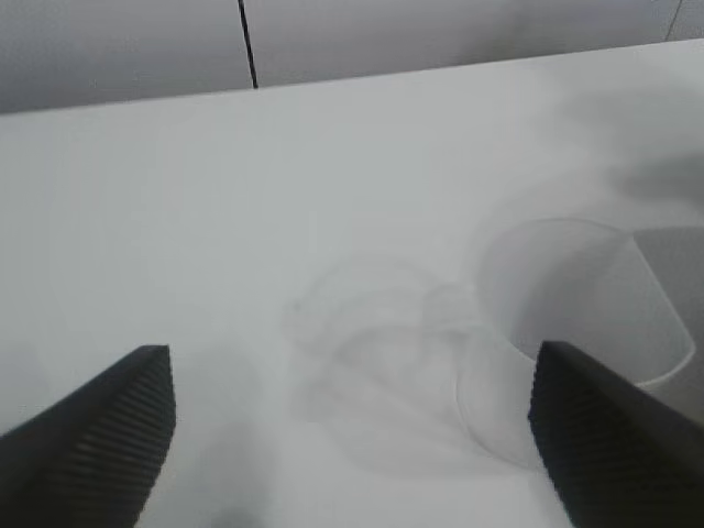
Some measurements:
**Question:** how far away is the surface at 156,195 from the camera in this shot
Round it.
**Answer:** Looks like 40 cm.

**Question:** Judging by depth only, is the surface at 191,431 nearer to the viewer than the surface at 274,68? Yes or no?
**Answer:** yes

**Question:** Is distance camera to the surface at 452,455 smaller than 15 cm? Yes or no?
**Answer:** no

